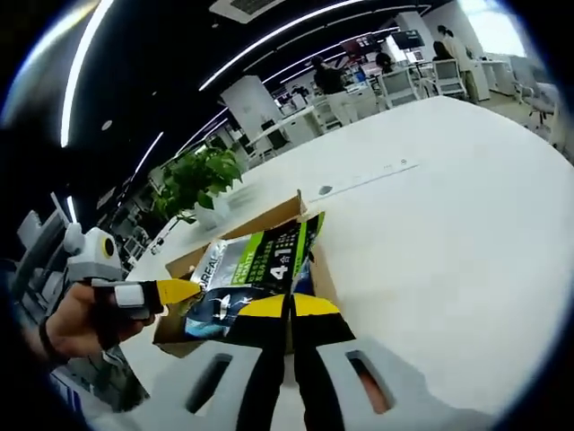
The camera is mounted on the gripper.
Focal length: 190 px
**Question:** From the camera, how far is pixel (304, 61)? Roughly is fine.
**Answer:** 4.42 meters

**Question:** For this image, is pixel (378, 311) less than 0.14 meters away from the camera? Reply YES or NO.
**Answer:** NO

